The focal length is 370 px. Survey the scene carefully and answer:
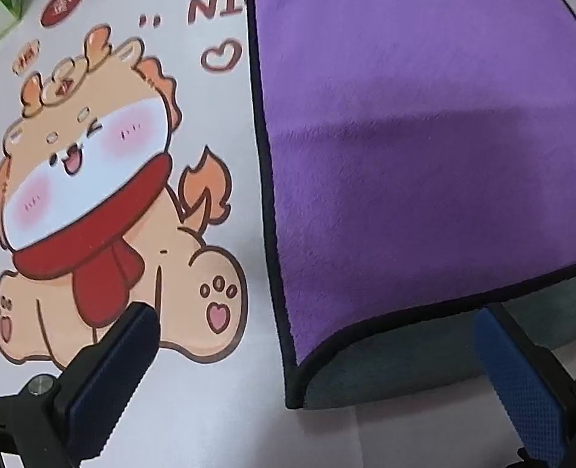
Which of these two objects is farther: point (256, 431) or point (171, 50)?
point (171, 50)

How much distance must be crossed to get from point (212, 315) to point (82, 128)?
16.8 cm

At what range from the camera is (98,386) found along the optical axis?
7.9 cm

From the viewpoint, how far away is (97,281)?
216 mm

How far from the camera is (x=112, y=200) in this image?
226 millimetres

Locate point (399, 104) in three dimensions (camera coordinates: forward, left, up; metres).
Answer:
(0.214, -0.069, 0.080)

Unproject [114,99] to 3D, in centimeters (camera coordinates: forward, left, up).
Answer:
(24.2, 13.0, 9.6)

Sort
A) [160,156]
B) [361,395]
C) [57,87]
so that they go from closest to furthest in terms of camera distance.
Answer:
[361,395] < [160,156] < [57,87]

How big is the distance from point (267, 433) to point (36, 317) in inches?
6.84

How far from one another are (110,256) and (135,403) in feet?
0.305

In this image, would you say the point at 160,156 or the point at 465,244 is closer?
the point at 465,244

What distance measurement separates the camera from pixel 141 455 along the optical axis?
0.630 ft

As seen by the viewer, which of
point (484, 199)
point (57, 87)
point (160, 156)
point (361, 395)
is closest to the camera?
point (361, 395)

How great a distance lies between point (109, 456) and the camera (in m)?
0.193

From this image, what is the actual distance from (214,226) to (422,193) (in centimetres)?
12.1

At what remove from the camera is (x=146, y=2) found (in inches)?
10.32

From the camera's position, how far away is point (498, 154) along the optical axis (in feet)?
0.661

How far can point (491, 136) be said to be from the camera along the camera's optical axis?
0.204 metres

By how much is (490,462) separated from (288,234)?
0.187m

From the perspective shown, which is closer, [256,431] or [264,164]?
[256,431]

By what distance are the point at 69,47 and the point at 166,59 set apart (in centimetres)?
11.5

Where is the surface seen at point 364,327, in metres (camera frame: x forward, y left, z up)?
(0.173, -0.036, -0.045)

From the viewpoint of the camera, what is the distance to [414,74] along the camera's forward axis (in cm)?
21.7
